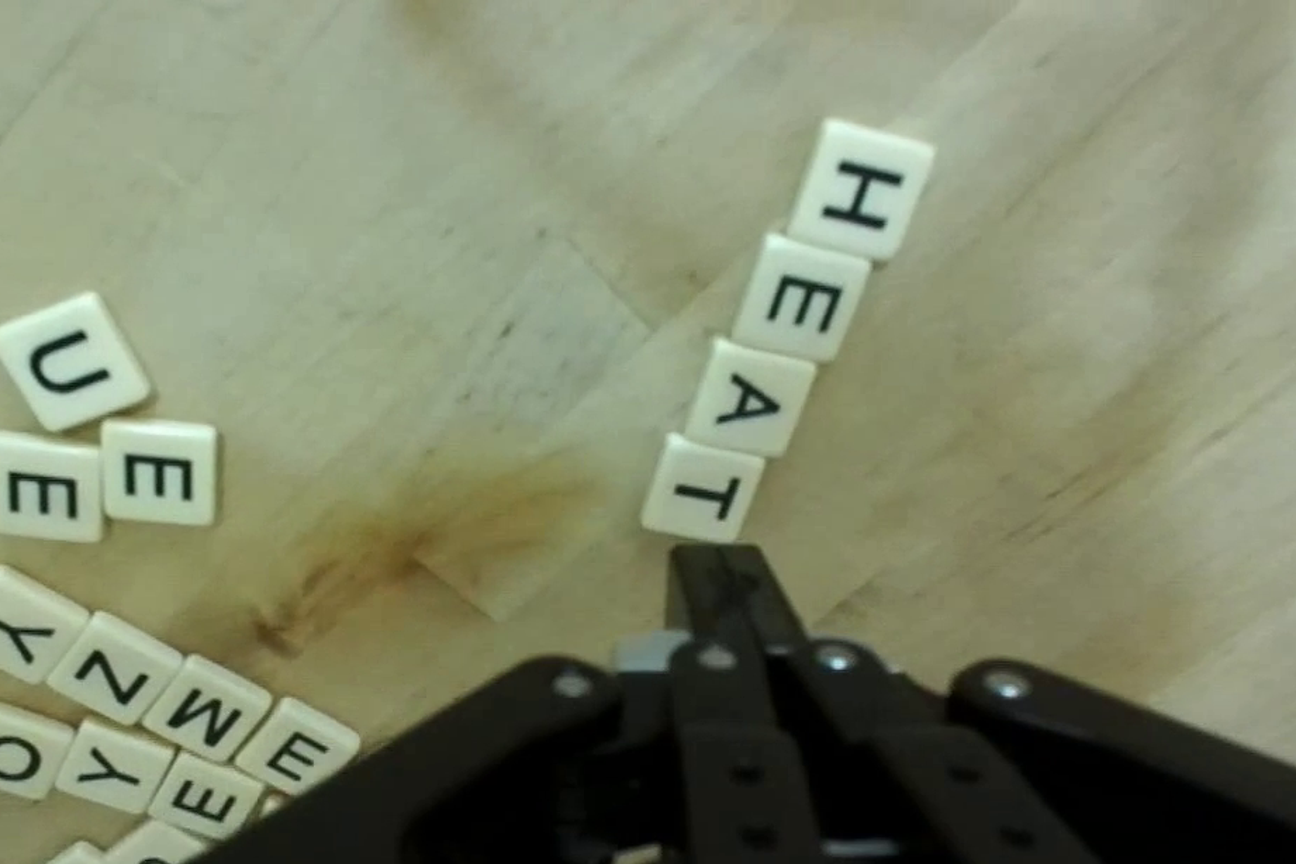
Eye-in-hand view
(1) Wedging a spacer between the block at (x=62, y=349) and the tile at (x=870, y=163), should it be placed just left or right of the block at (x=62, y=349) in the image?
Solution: right
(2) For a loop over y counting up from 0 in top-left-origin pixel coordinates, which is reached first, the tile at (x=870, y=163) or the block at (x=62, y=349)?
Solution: the tile
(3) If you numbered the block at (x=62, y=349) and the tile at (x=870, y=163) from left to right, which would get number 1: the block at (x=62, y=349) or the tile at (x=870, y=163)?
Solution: the block
